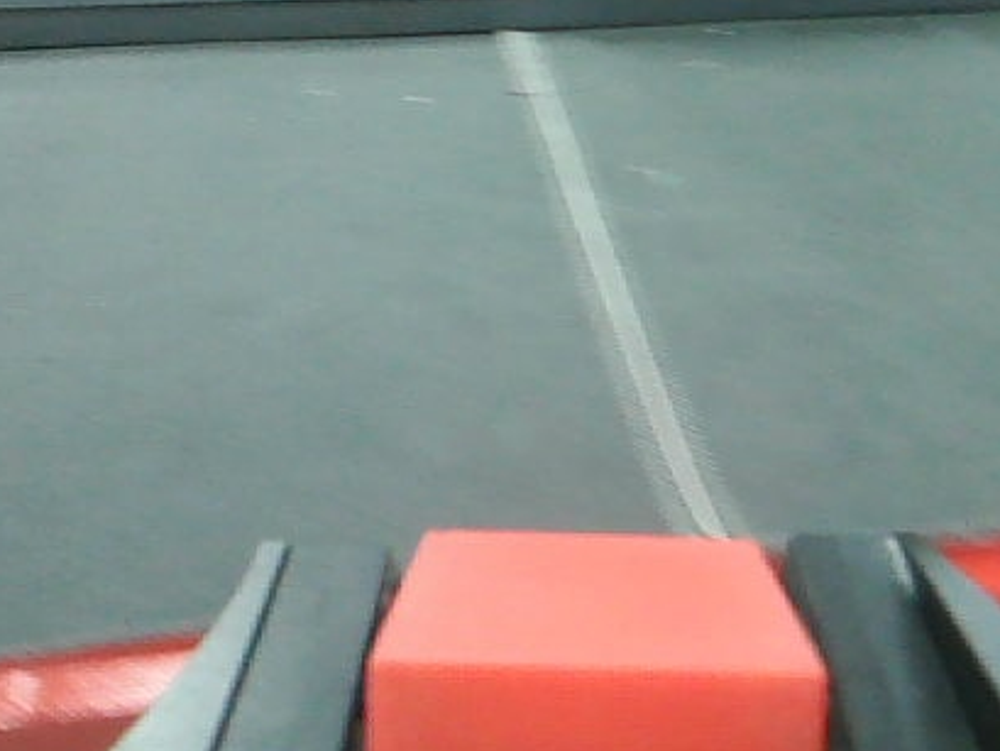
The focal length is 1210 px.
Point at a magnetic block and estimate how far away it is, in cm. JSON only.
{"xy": [597, 725], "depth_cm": 8.8}
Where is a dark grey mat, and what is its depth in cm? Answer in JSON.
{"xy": [235, 284], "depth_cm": 77.2}
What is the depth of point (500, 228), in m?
0.848
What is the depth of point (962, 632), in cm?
9.2
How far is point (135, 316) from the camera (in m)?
0.737
